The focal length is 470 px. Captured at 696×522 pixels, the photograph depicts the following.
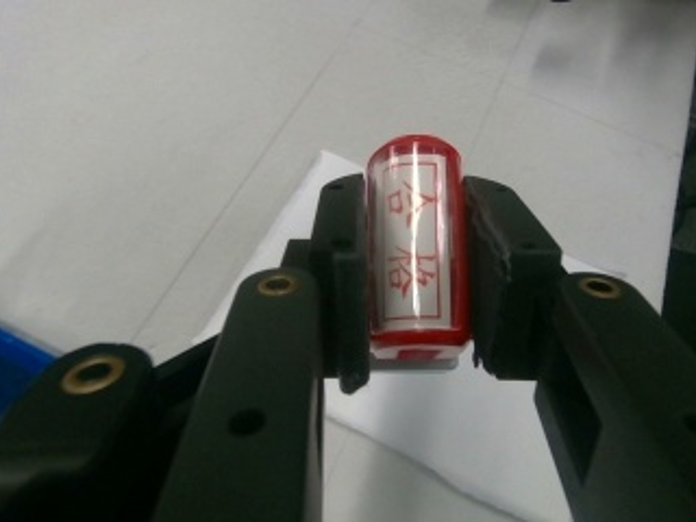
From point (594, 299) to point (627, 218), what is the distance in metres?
0.186

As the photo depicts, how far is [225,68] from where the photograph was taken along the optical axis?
25.6cm

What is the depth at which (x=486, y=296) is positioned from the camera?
0.090 meters

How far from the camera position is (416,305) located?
97mm

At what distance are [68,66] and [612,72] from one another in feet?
0.997

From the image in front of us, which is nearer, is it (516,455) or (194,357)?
(194,357)

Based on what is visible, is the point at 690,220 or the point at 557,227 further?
the point at 690,220

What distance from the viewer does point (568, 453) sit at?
0.071 m

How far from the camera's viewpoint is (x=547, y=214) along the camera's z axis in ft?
0.741

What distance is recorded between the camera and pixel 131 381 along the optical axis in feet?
0.204

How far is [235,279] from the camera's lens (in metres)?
0.204

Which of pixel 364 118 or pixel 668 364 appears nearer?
pixel 668 364

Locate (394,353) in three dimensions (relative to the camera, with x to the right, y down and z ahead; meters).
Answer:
(0.010, 0.020, 0.101)

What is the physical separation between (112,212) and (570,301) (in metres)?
0.201

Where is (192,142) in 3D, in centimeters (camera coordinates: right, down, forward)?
(-7.5, -5.7, 23.4)

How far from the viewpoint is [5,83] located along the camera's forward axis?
0.244 metres

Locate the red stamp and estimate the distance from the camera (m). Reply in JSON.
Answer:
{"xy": [416, 244], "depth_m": 0.099}

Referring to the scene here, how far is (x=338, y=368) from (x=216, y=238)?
0.448 ft
